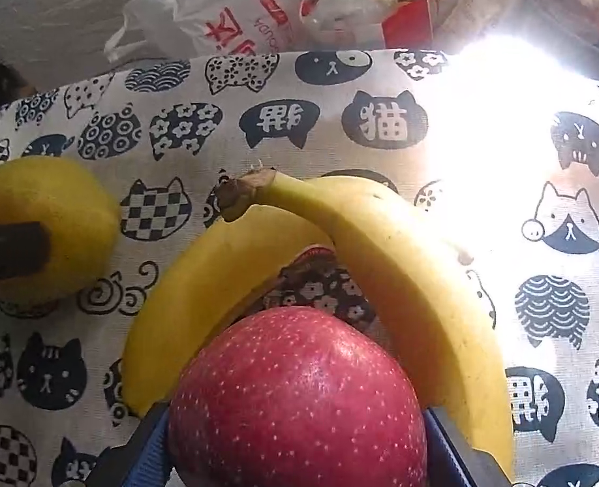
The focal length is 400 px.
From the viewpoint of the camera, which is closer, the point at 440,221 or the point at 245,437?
the point at 245,437

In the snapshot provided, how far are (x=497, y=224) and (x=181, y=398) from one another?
156 mm

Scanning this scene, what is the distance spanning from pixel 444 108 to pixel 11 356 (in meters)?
0.247

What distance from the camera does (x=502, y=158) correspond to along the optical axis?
177 millimetres

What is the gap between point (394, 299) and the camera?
0.417ft

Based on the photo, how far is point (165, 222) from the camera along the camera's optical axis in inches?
7.53

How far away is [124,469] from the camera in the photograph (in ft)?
0.245

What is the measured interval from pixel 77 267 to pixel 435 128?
17.3cm

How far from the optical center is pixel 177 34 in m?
0.551

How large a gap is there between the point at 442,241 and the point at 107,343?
0.488 feet

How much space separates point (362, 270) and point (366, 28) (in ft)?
1.436

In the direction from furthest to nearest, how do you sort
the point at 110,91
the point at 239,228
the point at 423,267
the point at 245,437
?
the point at 110,91
the point at 239,228
the point at 423,267
the point at 245,437

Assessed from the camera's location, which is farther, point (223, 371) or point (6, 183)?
point (6, 183)

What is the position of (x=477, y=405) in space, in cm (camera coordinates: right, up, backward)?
(5.8, -5.0, -11.3)

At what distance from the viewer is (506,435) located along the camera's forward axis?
0.111 meters

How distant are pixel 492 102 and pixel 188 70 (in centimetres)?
16.7

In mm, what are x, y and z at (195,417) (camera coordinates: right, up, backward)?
(-25, -40, -86)

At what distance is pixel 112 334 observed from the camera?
167mm

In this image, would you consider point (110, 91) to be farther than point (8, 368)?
Yes

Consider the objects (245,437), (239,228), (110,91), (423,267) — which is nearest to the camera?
(245,437)

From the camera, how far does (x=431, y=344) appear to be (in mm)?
121

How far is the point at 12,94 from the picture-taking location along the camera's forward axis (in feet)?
2.484

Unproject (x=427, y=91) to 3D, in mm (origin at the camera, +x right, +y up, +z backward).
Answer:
(63, 79, -187)
